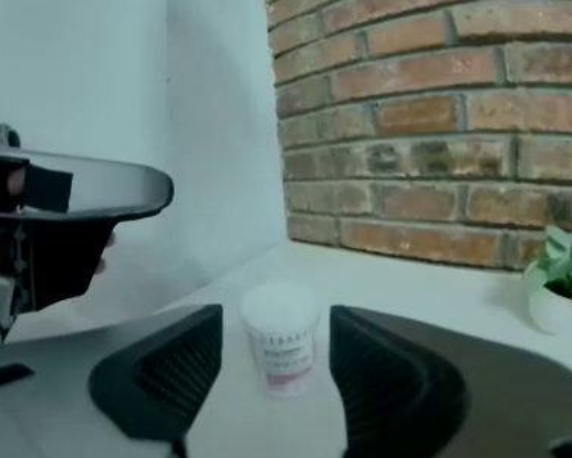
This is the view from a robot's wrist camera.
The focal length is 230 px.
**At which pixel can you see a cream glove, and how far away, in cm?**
Not visible.

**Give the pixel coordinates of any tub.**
(282, 359)

